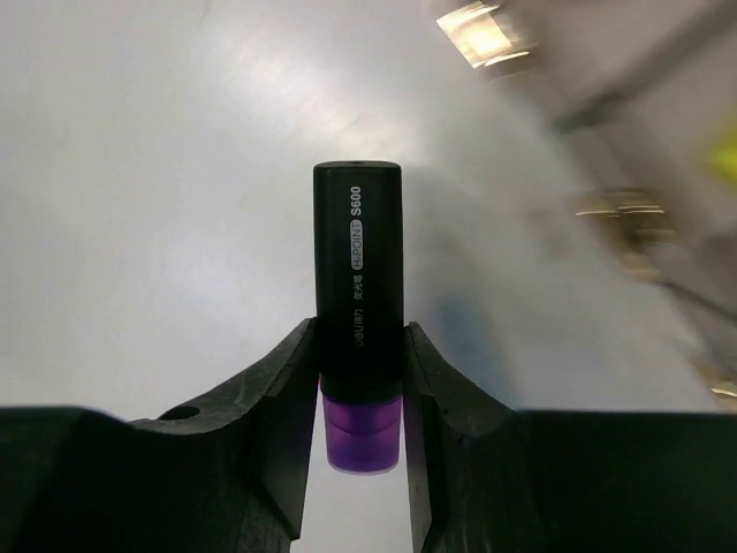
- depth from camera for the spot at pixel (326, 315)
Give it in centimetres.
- 13.5cm.
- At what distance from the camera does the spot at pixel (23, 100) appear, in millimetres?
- 213mm.
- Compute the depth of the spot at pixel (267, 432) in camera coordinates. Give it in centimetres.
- 7.3cm.
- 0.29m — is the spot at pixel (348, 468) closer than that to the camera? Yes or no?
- Yes.
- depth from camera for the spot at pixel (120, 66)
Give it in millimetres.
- 203mm.
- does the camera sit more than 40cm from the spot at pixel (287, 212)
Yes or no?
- No.
